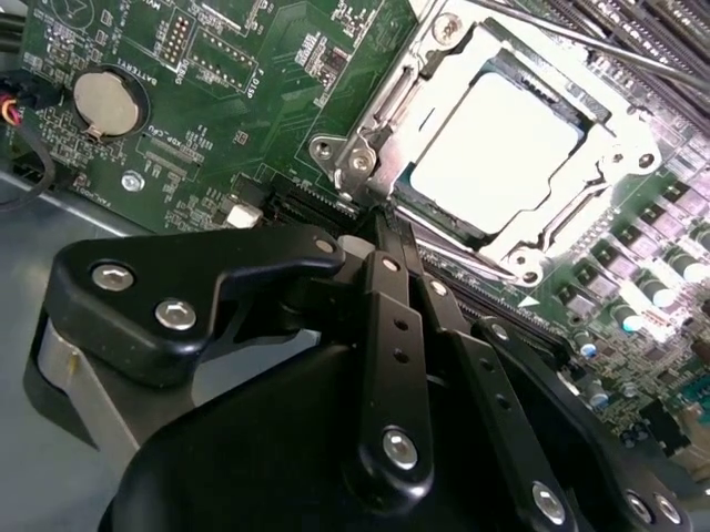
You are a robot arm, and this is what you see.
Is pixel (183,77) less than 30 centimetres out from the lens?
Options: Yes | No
Yes
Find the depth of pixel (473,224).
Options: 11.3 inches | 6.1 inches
6.1 inches
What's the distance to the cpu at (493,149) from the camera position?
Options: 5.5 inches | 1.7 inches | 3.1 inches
5.5 inches
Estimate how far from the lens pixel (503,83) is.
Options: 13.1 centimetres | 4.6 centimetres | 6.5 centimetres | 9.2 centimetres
13.1 centimetres
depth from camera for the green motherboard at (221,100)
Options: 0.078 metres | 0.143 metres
0.143 metres
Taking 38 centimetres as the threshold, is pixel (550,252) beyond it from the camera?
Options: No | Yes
No
